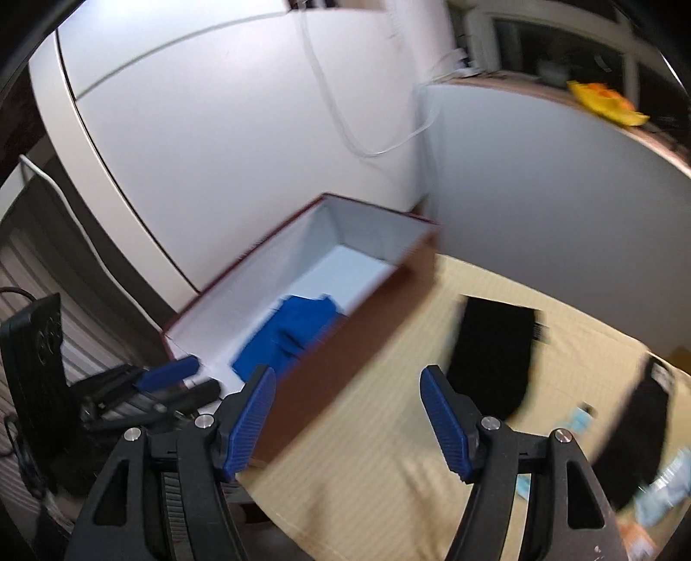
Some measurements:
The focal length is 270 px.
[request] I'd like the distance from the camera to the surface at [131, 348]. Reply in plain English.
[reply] The camera is 36.8 centimetres from the surface at [131, 348].
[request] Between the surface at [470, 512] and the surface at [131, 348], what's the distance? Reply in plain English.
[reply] Around 53.9 centimetres.
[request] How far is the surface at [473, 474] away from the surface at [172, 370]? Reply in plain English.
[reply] It comes to 20.7 centimetres.
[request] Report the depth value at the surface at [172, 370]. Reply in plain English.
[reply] I'd say 17.1 centimetres.
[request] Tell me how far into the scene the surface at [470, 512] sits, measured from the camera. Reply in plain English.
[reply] About 4.2 centimetres from the camera.
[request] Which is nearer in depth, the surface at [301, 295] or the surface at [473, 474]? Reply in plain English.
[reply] The surface at [473, 474] is closest.
